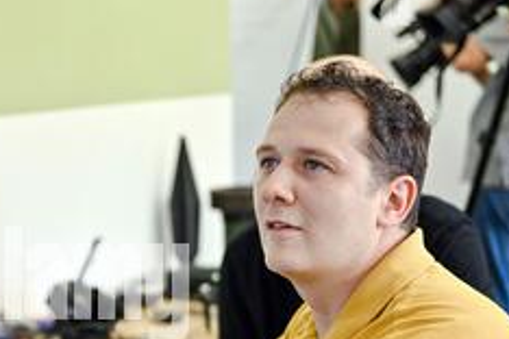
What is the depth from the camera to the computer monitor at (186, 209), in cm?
279.7
